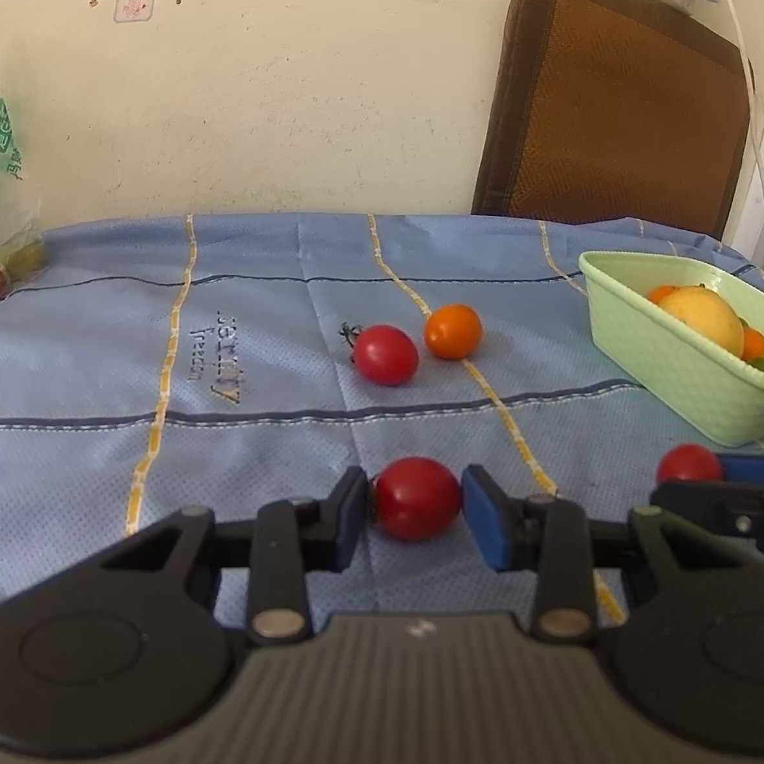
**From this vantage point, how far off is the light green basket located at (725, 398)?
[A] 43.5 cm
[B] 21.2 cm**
[B]

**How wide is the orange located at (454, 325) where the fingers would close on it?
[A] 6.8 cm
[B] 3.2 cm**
[B]

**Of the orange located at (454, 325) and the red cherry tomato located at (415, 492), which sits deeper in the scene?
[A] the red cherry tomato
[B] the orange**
[B]

